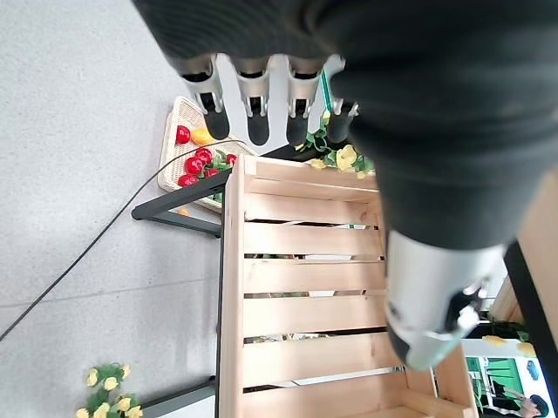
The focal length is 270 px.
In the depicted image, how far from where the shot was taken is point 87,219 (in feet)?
2.169

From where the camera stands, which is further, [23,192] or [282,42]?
[23,192]

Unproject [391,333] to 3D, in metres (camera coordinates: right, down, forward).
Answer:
(0.036, 0.037, 0.093)

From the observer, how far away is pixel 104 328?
0.625 metres

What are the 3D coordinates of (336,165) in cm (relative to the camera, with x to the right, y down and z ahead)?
(8.0, -9.4, 42.5)

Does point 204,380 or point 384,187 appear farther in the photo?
point 204,380

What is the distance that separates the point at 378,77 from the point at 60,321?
737mm

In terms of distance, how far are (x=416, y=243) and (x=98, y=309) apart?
0.746 m

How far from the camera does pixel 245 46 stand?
0.074 metres

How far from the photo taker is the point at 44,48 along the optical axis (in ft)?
2.214

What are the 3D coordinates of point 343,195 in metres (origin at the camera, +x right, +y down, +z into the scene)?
(0.115, -0.059, 0.538)

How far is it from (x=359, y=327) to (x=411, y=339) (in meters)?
0.420

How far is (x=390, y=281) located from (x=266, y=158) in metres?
0.370

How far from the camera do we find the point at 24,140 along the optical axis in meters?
0.597

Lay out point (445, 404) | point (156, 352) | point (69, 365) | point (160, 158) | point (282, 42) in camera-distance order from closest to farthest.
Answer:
point (282, 42) < point (445, 404) < point (69, 365) < point (156, 352) < point (160, 158)

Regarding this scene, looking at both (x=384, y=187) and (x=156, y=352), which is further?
(x=156, y=352)

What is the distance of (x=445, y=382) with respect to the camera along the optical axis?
415 millimetres

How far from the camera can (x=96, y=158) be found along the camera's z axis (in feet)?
2.336

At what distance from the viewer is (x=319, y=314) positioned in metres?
0.452

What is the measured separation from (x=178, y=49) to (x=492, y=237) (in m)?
0.096

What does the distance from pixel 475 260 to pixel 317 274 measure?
1.368 ft

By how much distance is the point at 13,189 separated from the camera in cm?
56.1

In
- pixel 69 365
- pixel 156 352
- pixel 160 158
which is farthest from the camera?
pixel 160 158
